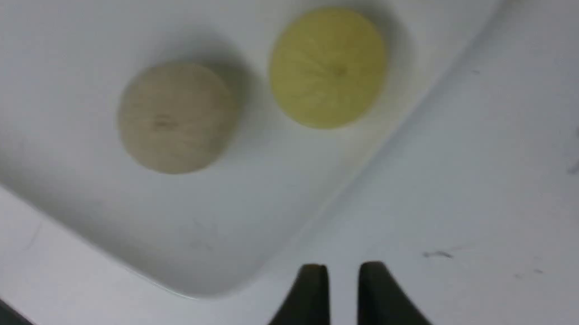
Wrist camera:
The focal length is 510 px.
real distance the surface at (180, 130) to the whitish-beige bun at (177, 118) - 0.005 m
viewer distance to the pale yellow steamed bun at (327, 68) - 0.220 m
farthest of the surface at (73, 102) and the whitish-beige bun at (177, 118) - the surface at (73, 102)
